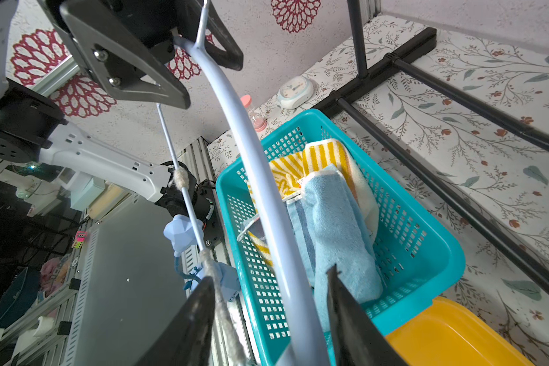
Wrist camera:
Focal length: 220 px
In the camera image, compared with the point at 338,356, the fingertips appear higher.
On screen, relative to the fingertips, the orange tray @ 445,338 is lower.
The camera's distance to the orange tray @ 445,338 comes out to 11 in.
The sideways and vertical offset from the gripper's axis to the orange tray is 9 in right and 9 in down.
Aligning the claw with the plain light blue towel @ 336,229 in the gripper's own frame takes 3 in right and 3 in down.
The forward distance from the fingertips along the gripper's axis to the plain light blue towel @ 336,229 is 5 in.
